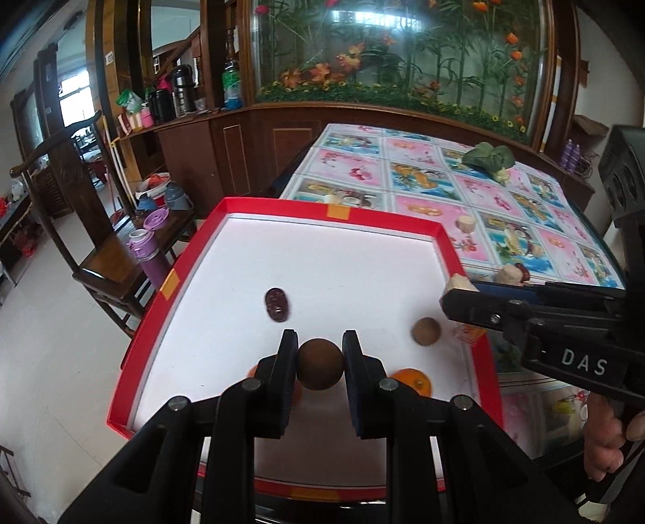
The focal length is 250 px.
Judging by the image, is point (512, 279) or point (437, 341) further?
point (512, 279)

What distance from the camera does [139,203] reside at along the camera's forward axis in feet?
4.056

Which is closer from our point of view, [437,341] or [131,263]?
[437,341]

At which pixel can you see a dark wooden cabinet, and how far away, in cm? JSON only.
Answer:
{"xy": [250, 141], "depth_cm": 130.8}

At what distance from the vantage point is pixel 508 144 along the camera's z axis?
39.30 inches

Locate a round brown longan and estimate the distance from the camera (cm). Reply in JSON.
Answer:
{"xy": [320, 364], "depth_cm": 11.0}

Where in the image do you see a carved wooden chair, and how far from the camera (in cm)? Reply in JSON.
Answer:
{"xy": [109, 258], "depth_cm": 63.7}

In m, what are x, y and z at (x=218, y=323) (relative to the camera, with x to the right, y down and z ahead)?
(-0.082, 0.041, 0.186)

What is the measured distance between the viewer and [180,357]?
0.162 m

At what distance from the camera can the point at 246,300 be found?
20.4 cm

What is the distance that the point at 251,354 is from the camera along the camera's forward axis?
0.171 m

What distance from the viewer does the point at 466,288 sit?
13.9 cm

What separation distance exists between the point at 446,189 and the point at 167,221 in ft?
1.797

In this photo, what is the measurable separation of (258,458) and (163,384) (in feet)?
0.289

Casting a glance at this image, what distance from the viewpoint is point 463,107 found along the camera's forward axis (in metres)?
1.013

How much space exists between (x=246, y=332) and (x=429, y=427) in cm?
15.1

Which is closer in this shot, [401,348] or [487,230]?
[401,348]

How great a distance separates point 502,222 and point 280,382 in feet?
1.383

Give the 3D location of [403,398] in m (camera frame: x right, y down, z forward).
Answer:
(0.027, 0.041, 0.071)

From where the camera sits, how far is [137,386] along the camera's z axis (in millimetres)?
131
